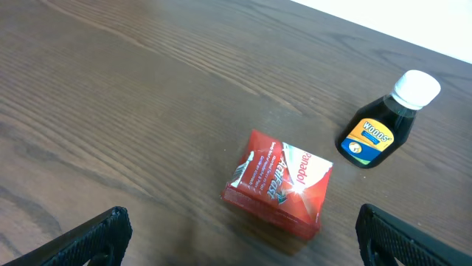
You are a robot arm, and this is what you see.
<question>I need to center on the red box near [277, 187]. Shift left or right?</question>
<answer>Hmm, right.</answer>
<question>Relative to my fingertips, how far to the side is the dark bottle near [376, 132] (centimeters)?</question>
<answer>Approximately 13.6 cm right.</answer>
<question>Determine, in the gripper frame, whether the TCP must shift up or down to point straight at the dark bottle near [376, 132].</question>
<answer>Go down.</answer>
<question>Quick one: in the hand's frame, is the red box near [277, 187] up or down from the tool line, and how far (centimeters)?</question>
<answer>It's 5.8 cm down in the gripper's frame.</answer>
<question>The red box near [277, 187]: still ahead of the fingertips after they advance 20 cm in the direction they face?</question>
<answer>no</answer>
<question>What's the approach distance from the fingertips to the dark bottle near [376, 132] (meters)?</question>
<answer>0.138 m more.</answer>
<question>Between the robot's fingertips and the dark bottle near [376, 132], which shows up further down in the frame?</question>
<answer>In the frame, the robot's fingertips appear further down.</answer>
